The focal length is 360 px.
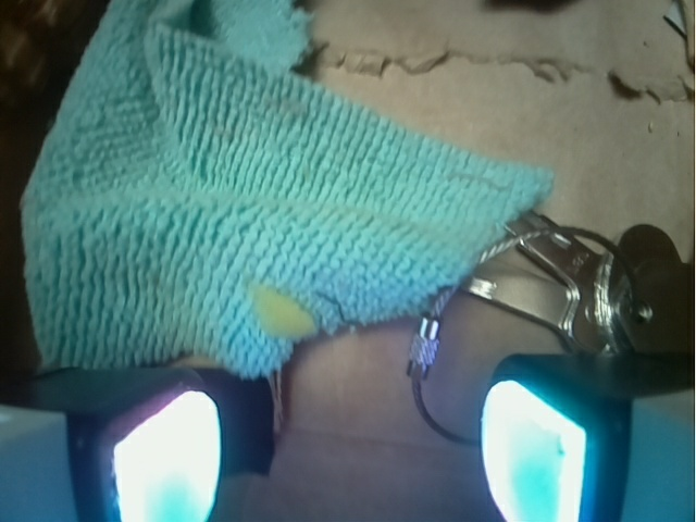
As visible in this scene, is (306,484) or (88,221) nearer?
(88,221)

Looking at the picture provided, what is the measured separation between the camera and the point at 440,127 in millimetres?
83

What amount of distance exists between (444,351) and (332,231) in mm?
42

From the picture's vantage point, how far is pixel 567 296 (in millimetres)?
76

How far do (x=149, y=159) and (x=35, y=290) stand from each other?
36mm

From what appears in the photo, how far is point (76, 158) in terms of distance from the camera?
6.9cm

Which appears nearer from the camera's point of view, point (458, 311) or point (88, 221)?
point (88, 221)

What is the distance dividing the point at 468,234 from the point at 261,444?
6.8 centimetres

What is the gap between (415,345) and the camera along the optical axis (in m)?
0.082

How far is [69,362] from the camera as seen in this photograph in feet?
0.236

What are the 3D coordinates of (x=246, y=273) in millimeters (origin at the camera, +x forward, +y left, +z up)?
(62, 15, -1)

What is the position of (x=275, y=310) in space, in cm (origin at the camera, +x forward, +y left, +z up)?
(6.7, 1.0, -0.8)

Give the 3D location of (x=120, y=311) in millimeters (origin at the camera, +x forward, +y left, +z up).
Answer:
(70, 42, -9)

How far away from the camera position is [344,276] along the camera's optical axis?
62mm

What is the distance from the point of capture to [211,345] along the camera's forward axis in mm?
74

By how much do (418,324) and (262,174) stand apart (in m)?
0.048

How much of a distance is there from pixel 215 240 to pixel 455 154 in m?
0.049

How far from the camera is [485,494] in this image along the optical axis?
79 millimetres

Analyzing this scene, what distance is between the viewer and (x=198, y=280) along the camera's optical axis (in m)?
0.065

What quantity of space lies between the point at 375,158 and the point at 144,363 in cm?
6.8
